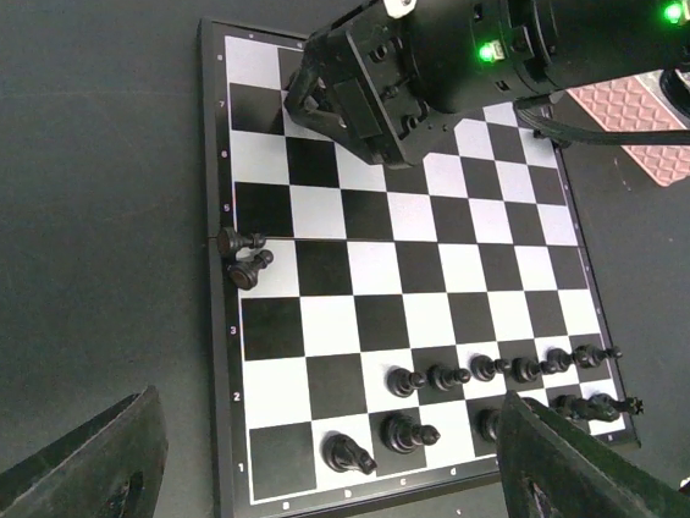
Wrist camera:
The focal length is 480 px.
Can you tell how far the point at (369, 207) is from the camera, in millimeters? 287
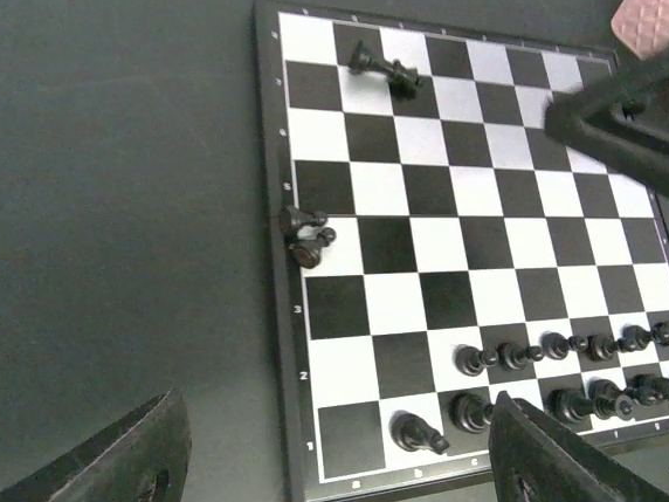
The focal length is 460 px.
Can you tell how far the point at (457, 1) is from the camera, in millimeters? 340
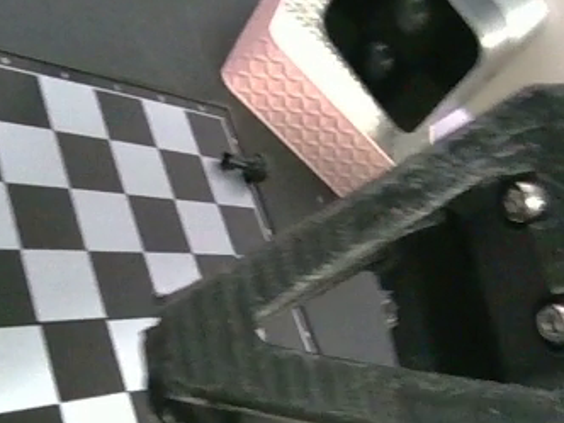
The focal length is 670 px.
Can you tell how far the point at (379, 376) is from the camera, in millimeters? 102
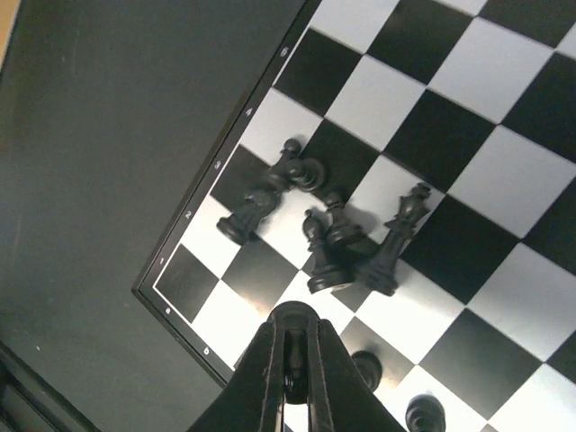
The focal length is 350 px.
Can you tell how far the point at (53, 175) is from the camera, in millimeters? 258
